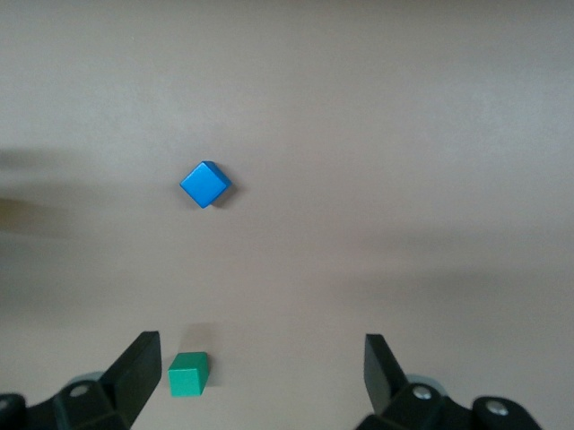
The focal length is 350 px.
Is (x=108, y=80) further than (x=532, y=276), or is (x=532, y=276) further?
(x=532, y=276)

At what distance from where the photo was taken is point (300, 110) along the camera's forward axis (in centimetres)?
52.0

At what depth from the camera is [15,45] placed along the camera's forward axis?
51.0 cm

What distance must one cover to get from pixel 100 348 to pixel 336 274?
16.81 inches

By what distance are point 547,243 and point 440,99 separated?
0.29 meters

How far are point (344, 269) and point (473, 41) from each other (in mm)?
389

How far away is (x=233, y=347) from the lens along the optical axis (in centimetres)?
59.0

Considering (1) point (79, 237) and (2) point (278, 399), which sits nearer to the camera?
(1) point (79, 237)

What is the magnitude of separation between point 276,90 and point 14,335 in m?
0.60

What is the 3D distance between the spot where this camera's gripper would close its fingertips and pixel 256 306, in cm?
42.4

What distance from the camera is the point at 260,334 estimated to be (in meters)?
0.58

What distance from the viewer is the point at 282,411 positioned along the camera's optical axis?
61.0 centimetres

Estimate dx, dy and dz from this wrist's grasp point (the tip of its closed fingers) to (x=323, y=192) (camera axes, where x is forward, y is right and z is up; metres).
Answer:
(0.377, 0.064, 0.097)

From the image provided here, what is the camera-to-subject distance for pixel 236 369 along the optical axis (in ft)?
1.96

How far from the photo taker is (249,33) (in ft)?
1.65

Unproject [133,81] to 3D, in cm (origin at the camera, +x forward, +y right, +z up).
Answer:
(51.6, -23.4, 20.2)

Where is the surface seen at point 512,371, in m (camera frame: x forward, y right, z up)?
(0.590, 0.383, -0.266)

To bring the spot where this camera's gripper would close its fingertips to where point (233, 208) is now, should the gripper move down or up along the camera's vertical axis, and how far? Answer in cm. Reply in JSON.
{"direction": "up", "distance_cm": 7.3}

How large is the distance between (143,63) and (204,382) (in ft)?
1.70

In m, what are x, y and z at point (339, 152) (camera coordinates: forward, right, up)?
(0.529, 0.076, 0.097)

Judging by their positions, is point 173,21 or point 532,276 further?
point 532,276

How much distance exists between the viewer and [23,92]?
521 mm

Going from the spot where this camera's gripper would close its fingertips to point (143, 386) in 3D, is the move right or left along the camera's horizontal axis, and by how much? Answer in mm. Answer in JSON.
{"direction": "left", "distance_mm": 46}

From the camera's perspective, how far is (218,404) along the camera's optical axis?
2.000 ft

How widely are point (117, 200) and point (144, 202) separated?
0.04m
